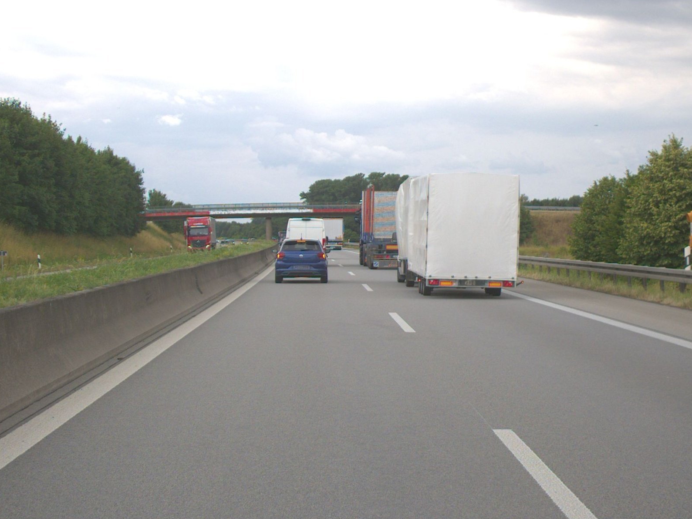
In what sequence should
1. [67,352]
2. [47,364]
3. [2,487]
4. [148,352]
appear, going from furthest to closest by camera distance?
1. [148,352]
2. [67,352]
3. [47,364]
4. [2,487]

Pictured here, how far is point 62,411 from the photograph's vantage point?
12766 mm

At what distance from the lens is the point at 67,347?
1545cm

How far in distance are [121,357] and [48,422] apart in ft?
20.3

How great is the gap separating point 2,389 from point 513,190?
23799 mm

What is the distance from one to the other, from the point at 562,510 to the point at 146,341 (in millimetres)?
12507

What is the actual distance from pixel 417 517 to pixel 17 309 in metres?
6.86

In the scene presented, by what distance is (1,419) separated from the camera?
454 inches

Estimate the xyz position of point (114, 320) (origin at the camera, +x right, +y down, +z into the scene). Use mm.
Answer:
(-2911, 756, 18735)

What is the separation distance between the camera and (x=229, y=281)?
38.8 meters

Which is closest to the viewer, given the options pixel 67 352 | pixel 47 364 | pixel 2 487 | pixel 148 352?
pixel 2 487

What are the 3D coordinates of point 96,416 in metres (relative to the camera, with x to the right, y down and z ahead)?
(-2.08, 1.30, 12.47)

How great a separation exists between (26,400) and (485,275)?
76.0 ft

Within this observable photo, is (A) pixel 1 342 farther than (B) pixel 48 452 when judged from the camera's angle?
Yes

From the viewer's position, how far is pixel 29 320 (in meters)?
13.8

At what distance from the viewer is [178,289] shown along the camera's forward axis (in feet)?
86.5

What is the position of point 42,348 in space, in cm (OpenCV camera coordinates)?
(-288, 84, 1416)

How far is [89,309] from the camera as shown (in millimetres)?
17032

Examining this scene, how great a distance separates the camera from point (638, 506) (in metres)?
8.63

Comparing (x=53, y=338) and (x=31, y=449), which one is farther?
(x=53, y=338)

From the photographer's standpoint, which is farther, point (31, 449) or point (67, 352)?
point (67, 352)

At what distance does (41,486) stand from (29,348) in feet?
14.9

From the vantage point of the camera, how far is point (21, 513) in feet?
26.9
